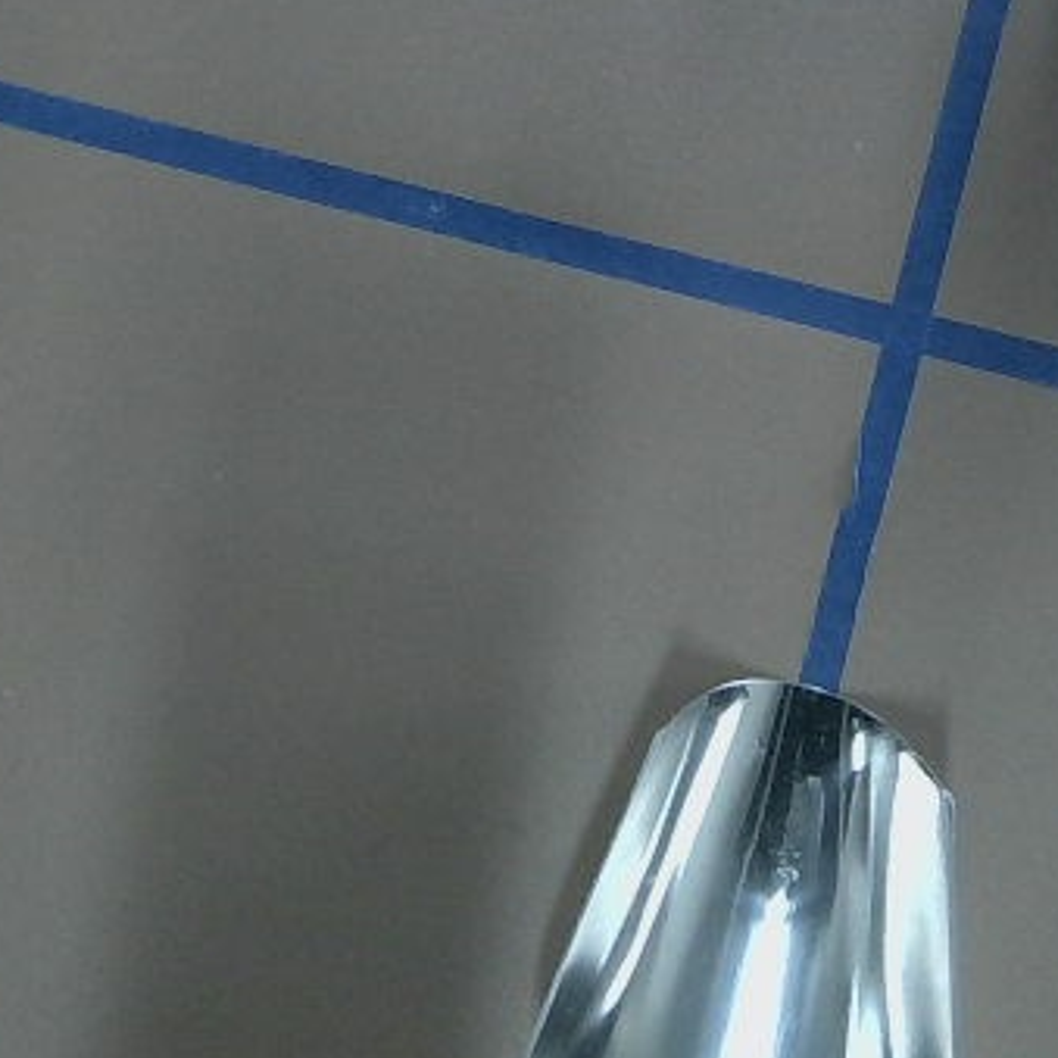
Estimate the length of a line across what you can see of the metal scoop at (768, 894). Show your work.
Actual size ≈ 8.1 cm
Edge pixels: (591, 894), (947, 894)
Apparent size = 947 - 591 = 356 px
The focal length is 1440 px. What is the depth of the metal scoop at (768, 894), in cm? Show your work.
Distance = focal length × actual size / apparent size = 1440 × 8.1 / 356 = 32.8 cm
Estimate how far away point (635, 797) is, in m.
0.33
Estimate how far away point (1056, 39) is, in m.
0.35
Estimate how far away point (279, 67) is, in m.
0.35
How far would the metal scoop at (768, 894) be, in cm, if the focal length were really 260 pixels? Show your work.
Distance = focal length × actual size / apparent size = 260 × 8.1 / 356 = 5.9 cm
